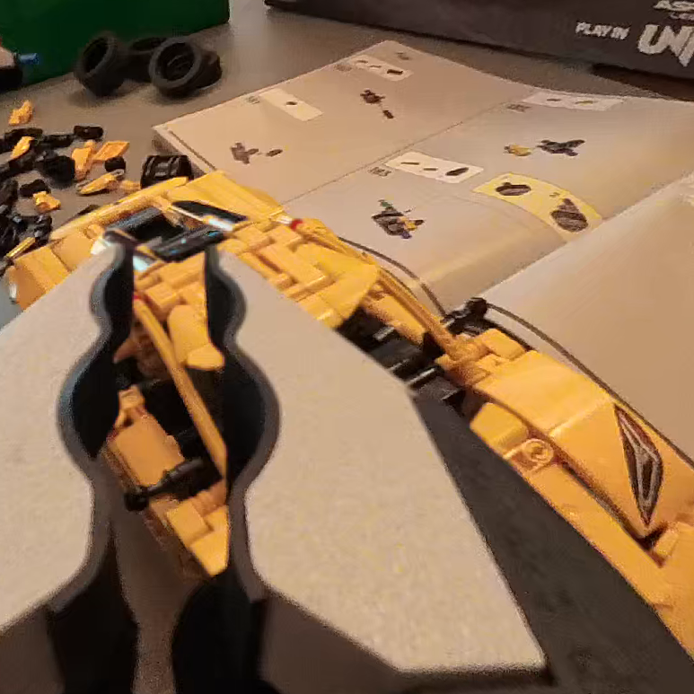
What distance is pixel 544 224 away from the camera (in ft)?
1.083

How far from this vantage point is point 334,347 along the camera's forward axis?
107mm

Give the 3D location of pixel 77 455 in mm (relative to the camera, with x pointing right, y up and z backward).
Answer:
(-33, -13, -82)

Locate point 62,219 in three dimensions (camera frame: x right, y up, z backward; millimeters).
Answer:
(-168, 75, -396)

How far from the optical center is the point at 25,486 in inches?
2.98

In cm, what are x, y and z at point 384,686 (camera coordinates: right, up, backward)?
(0.2, -2.9, -6.6)

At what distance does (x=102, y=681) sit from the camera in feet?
0.654

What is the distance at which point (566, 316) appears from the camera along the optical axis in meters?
0.274

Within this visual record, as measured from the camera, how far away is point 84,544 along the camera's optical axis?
71 mm

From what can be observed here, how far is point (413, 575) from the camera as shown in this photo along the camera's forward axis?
0.248ft

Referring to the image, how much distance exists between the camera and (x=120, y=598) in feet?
0.708

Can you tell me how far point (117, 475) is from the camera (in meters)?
0.247
